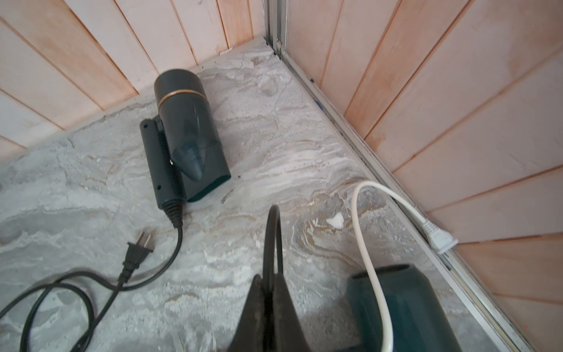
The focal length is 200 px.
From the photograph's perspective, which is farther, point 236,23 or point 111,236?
point 236,23

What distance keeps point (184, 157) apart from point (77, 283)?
0.645ft

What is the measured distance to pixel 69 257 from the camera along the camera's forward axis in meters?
0.25

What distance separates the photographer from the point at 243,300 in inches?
8.91

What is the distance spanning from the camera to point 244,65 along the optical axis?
0.35 meters

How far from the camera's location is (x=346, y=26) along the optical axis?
0.26m

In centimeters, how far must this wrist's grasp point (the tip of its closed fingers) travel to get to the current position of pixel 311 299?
15.9

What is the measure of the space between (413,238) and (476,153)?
10.7 centimetres

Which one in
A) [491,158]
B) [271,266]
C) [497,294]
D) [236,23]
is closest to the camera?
[271,266]

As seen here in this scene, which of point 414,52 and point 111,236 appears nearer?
point 414,52

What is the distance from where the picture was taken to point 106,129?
1.052 feet

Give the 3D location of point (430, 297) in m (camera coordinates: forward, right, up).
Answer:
(0.165, 0.136, -0.097)

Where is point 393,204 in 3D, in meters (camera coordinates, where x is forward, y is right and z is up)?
(0.255, 0.161, -0.037)

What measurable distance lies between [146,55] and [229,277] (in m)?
0.34

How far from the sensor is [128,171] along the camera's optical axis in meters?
0.29

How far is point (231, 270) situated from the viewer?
0.780 ft

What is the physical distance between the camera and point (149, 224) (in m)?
0.26

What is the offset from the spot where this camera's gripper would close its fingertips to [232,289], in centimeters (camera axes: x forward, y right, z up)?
(13.5, -4.4, -7.6)

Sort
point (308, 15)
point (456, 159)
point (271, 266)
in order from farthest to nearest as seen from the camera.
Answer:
point (308, 15), point (456, 159), point (271, 266)

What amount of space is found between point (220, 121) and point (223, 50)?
0.15 meters

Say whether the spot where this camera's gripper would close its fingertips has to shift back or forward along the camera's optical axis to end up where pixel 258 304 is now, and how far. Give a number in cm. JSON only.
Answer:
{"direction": "back", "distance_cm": 2.2}

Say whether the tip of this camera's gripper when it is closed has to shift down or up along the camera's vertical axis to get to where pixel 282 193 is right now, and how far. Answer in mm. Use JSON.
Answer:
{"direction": "up", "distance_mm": 25}

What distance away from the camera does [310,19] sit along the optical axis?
0.31 meters

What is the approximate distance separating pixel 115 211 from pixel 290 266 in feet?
0.81

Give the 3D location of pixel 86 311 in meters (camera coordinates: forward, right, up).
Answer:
(0.230, -0.215, -0.151)

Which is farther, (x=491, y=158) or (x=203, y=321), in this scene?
(x=203, y=321)

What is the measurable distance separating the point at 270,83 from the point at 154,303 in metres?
0.33
